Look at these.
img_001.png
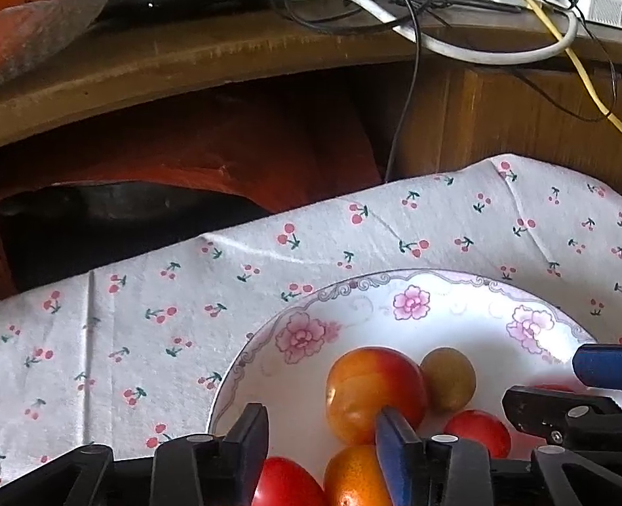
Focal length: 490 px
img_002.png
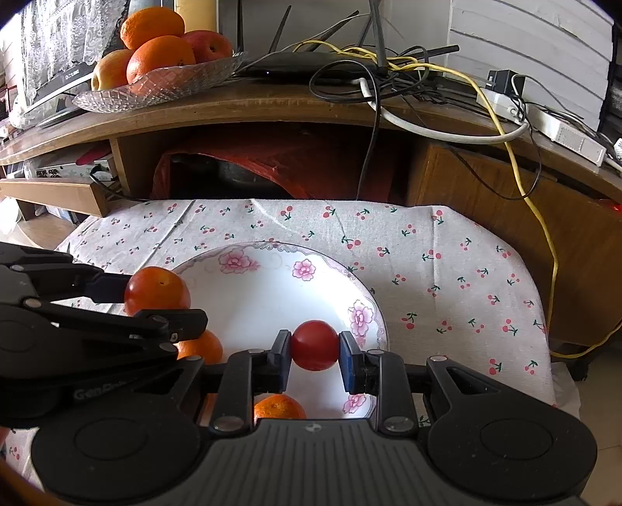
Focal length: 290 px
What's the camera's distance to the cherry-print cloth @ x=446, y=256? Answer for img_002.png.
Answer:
0.255 meters
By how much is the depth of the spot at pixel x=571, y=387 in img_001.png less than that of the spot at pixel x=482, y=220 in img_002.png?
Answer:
0.076 meters
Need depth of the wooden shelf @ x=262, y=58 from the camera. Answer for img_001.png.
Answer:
0.252 meters
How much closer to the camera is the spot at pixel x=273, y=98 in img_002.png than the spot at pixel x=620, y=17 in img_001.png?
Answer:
0.158 meters
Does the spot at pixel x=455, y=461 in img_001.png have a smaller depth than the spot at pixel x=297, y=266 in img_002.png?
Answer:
yep
